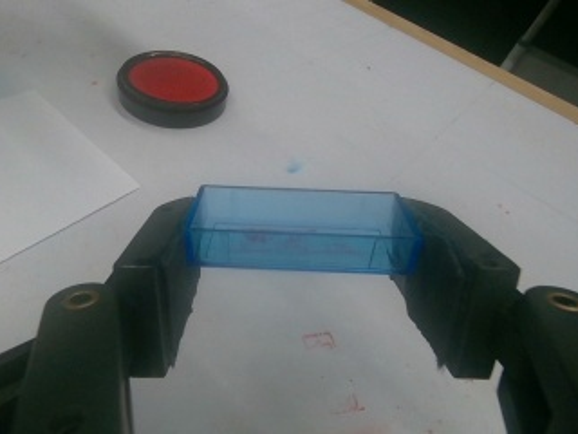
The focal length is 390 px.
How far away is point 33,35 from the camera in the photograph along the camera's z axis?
0.261m

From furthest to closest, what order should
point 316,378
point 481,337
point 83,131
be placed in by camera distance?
point 83,131 > point 316,378 > point 481,337

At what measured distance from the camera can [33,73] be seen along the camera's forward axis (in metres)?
0.235

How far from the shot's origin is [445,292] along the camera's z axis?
7.1 centimetres

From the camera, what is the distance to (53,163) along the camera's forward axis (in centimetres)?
19.1

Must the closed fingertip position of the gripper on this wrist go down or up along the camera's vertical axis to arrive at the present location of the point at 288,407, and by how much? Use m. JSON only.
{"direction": "down", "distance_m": 0.064}

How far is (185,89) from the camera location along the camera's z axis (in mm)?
238

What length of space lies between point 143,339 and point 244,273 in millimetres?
114

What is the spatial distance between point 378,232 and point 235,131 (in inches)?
6.84

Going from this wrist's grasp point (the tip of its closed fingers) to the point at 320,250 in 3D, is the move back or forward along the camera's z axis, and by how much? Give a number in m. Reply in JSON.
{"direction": "back", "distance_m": 0.037}

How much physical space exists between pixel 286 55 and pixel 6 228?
0.246 metres

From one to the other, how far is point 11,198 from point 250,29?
249mm

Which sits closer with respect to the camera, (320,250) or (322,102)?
(320,250)

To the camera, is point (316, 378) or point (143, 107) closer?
point (316, 378)

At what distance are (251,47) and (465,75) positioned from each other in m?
0.206

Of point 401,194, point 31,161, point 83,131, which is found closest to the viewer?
point 31,161

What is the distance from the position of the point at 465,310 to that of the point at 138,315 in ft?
0.175

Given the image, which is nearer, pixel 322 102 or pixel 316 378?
pixel 316 378

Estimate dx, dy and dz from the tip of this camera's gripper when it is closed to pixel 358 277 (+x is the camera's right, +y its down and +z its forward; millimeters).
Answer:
(31, 23, 79)

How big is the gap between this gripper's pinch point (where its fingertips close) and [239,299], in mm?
67

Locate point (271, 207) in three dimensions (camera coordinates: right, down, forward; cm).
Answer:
(-0.4, -0.2, 9.1)

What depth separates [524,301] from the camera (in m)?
0.063

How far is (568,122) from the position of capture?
363 mm

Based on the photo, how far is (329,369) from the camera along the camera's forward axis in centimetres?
15.8

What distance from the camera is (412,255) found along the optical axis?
7.7cm

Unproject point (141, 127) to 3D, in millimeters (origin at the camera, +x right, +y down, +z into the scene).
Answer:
(-86, -52, 225)

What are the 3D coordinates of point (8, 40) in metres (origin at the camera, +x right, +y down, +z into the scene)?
(-0.189, -0.118, 0.250)
